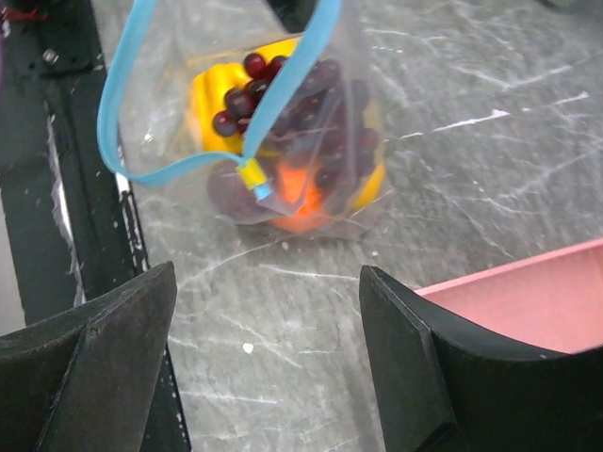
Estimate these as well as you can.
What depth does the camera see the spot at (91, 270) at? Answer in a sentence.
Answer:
The spot at (91, 270) has a depth from the camera of 37.9 centimeters.
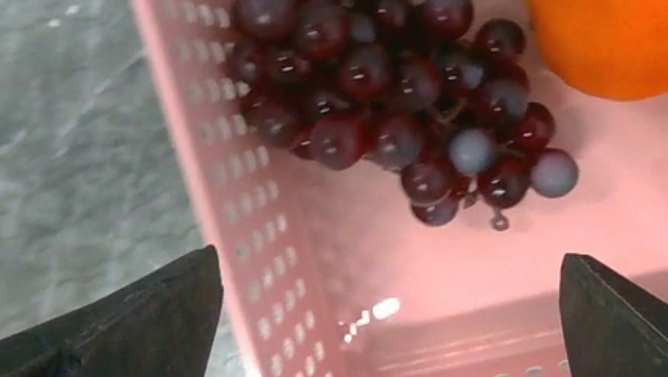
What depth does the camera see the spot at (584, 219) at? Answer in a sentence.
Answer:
The spot at (584, 219) has a depth from the camera of 29.2 centimeters.
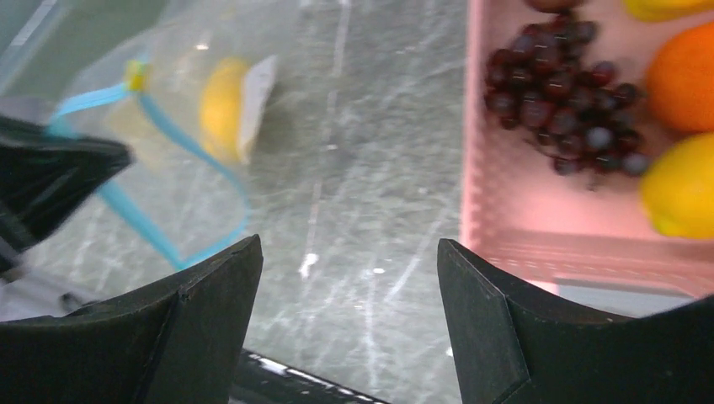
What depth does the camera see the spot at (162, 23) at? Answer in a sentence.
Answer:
The spot at (162, 23) has a depth from the camera of 48.4 centimeters.
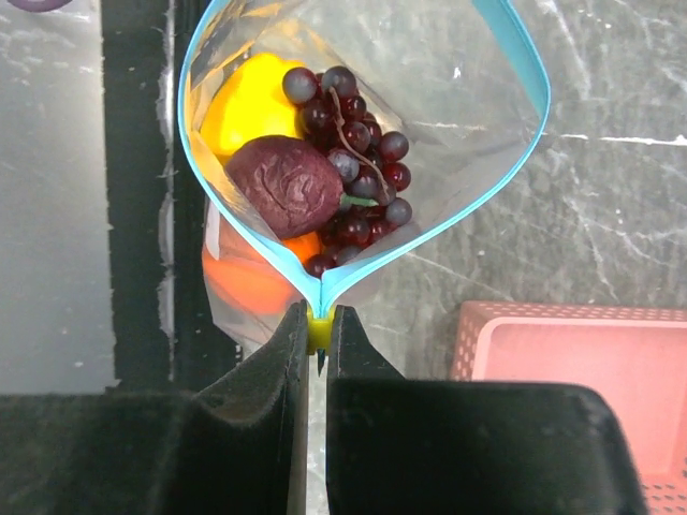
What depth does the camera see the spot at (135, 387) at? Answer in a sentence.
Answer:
The spot at (135, 387) has a depth from the camera of 43.2 centimeters.
